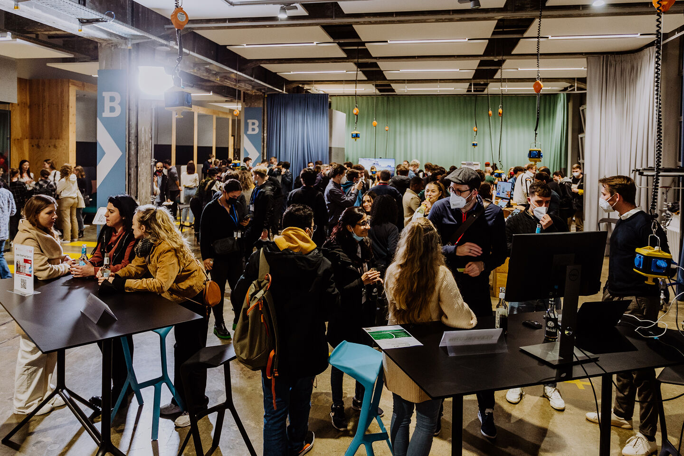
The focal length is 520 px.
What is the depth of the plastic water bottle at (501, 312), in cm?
253.9
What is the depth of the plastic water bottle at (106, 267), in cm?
336.9
